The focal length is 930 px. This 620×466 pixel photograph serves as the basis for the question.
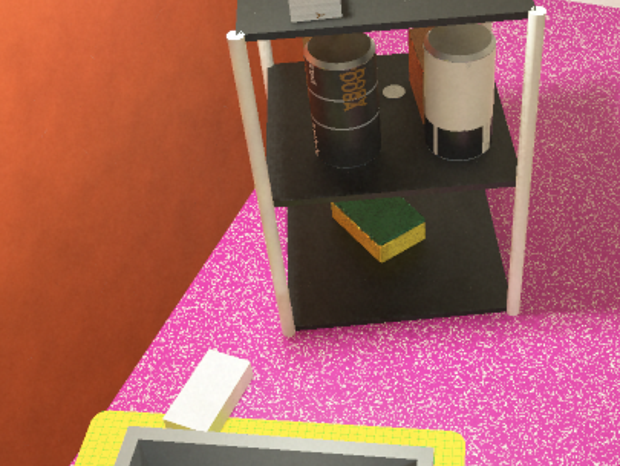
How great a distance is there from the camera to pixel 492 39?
832 millimetres

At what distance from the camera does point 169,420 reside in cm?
92.1

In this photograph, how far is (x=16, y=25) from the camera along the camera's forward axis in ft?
3.37

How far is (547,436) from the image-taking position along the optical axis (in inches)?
35.01

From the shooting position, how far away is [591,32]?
1.37 metres

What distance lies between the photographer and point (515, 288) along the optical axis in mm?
970

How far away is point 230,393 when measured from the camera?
937mm

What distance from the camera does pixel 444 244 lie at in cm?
107.9
